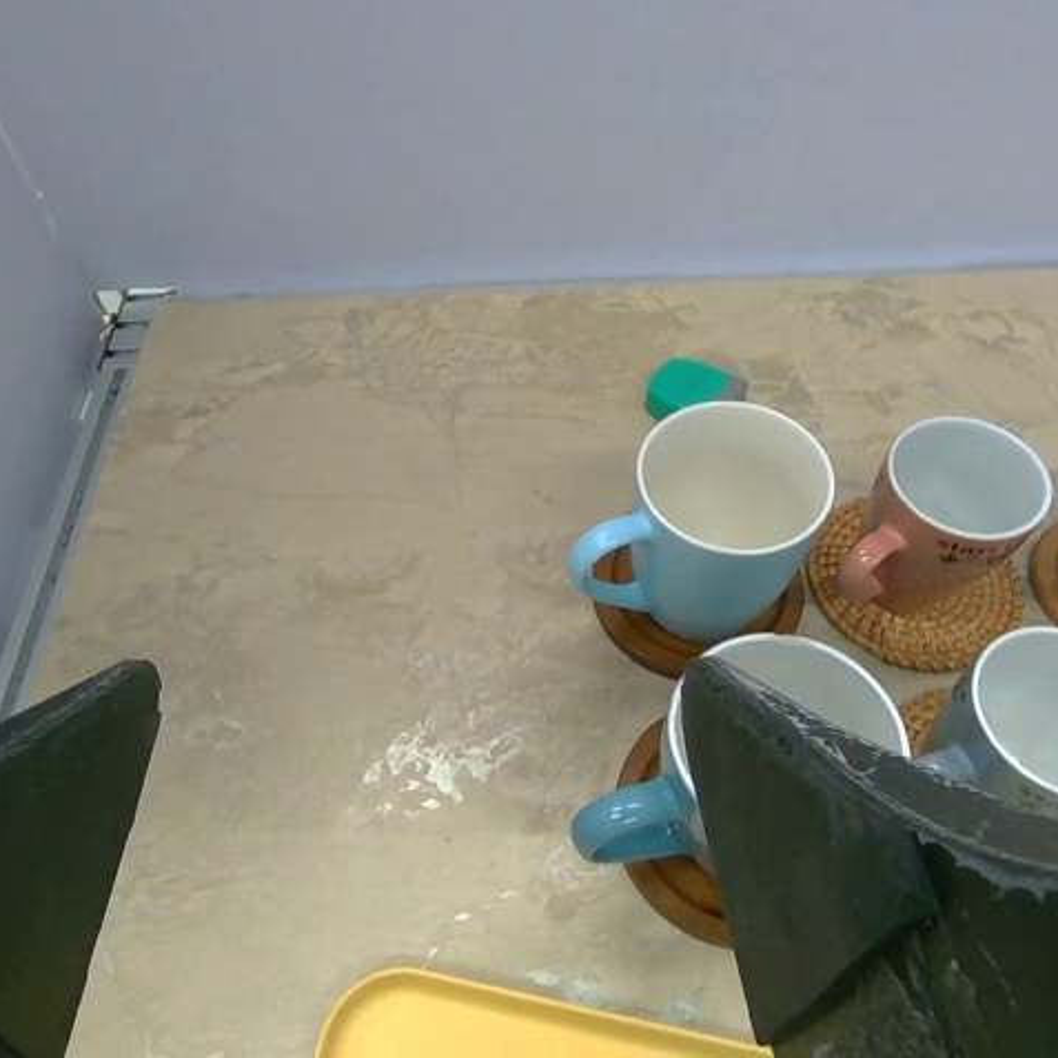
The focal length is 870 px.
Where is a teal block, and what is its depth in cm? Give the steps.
Location: (695, 384)
Opposite edges: (647, 393), (733, 373)
Span in pixels = √((733 - 647)² + (393 - 373)²) = 88 px
Physical span ≈ 5.3 cm
Depth = focal length × physical span / span in pixels = 870 × 5.3 / 88 = 52.4 cm
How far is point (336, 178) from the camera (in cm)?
57.5
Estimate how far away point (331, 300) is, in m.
0.62
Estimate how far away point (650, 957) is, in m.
0.37
